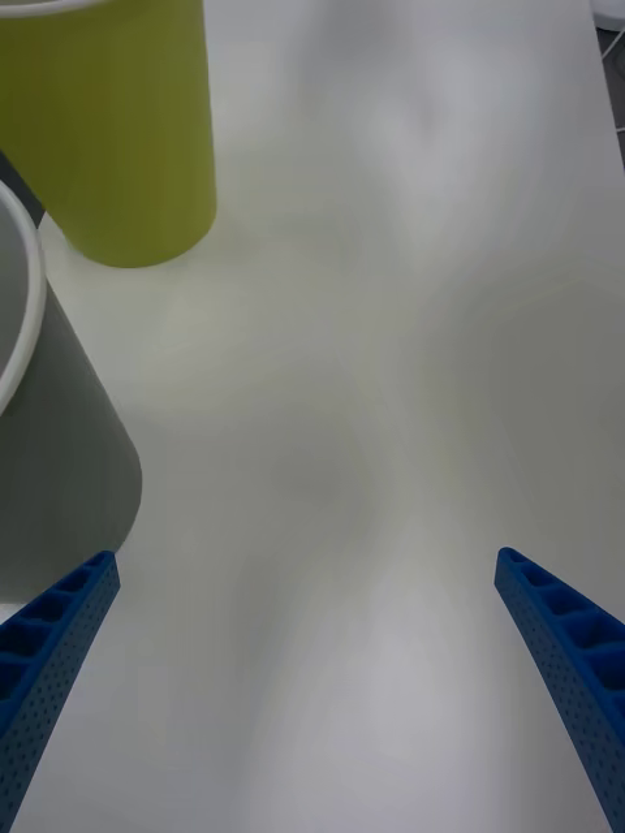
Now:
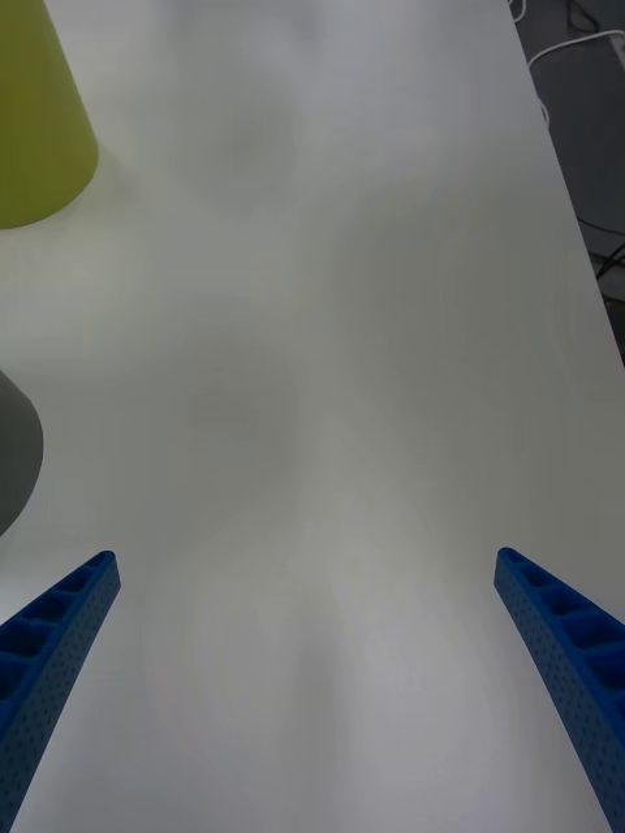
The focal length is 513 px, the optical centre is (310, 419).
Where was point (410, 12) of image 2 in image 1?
[520, 117]
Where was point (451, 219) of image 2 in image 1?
[540, 329]
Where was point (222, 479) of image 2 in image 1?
[306, 548]
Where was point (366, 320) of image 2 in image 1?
[453, 415]
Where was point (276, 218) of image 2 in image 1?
[378, 299]
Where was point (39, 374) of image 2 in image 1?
[143, 415]
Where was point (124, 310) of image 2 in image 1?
[228, 366]
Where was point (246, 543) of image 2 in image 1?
[323, 614]
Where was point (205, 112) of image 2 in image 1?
[320, 183]
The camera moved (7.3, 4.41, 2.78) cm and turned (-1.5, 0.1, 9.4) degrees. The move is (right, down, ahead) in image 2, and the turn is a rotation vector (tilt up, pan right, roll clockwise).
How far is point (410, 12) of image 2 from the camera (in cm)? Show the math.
In image 1: (520, 117)
Lens distortion: small
With the camera's turn undone = (520, 117) rotated by (1.5, -0.1, -9.4) degrees = (468, 68)
Disparity in x = 468 - 410 = 58 px
Pixels from centre = 468 - 310 = 158 px
Depth = (focal length × move right - pixels from centre × move ahead) / disparity = (513 × 7.3 - 158 × 2.78) / 58 = (3744.9 - 439.24) / 58 = 3305.66 / 58 = 57.0 cm
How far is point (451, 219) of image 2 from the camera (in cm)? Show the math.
In image 1: (540, 329)
Lens distortion: small
With the camera's turn undone = (540, 329) rotated by (1.5, -0.1, -9.4) degrees = (521, 279)
Disparity in x = 521 - 451 = 70 px
Pixels from centre = 521 - 310 = 211 px
Depth = (focal length × move right - pixels from centre × move ahead) / disparity = (513 × 7.3 - 211 × 2.78) / 70 = (3744.9 - 586.58) / 70 = 3158.32 / 70 = 45.1 cm
